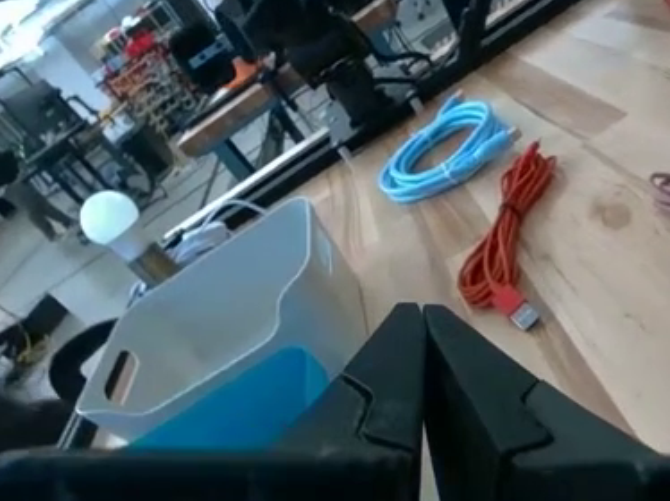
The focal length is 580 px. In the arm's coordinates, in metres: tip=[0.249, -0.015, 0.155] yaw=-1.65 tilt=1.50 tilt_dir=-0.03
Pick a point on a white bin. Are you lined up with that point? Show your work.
White bin: pixel (255, 306)
Spot straight below the gripper: below the image
Offset right in the image ~ -0.204 m
Offset up in the image ~ 0.336 m
Image right, in the arm's axes = (cos(yaw), sin(yaw)) = (cos(-1.65), sin(-1.65)) = (-0.079, -0.997)
Image up, in the arm's axes = (-sin(yaw), cos(yaw)) = (0.997, -0.079)
Move = offset right * image right + offset up * image up = -0.204 * (-0.079, -0.997) + 0.336 * (0.997, -0.079) = (0.351, 0.177) m
Target = tip + move = (0.249, -0.015) + (0.351, 0.177) = (0.600, 0.162) m
Distance to move = sqrt(0.351**2 + 0.177**2) = 0.393 m
Lined up (within 0.02 m)? 0.393 >= 0.02, so no
